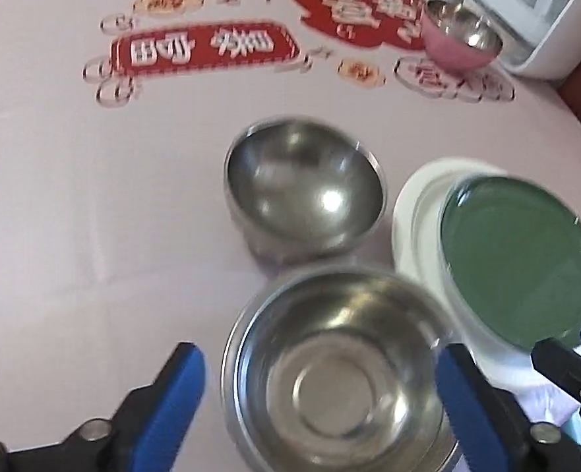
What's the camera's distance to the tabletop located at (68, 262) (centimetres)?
Close to 26.4 centimetres.

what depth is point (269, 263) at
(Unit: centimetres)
Approximately 29.7 centimetres.

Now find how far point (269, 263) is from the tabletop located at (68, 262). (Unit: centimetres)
About 15.0 centimetres, straight-line.

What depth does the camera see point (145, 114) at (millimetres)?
Roughly 346 millimetres.

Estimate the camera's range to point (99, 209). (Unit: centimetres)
Estimated at 29.0 centimetres.

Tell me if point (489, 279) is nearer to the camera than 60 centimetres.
Yes.

